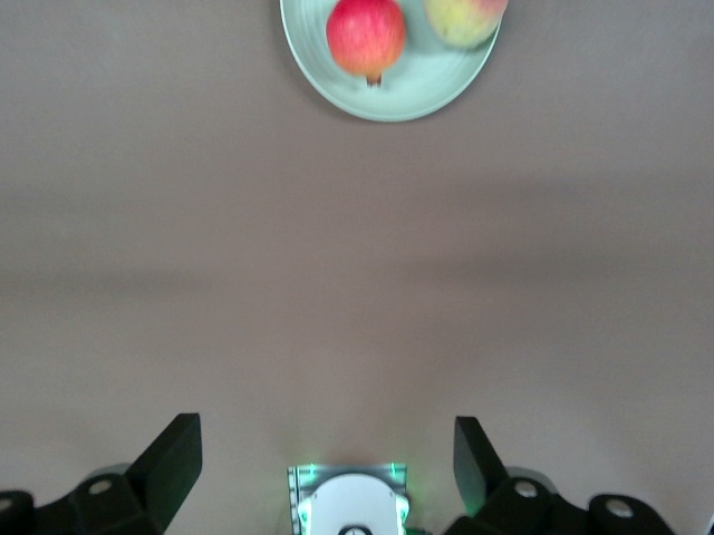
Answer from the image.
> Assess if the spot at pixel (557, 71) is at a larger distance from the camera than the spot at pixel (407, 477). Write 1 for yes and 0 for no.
0
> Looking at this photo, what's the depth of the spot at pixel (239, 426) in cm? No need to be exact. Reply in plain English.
65 cm, roughly.
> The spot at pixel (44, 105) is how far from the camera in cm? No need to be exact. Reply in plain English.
About 48 cm.
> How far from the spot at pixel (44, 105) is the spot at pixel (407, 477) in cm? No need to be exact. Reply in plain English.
approx 71 cm
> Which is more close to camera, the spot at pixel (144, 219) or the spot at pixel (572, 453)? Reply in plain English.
It's the spot at pixel (144, 219).
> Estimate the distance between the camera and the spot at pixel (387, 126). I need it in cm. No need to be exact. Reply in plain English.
It's about 49 cm away.
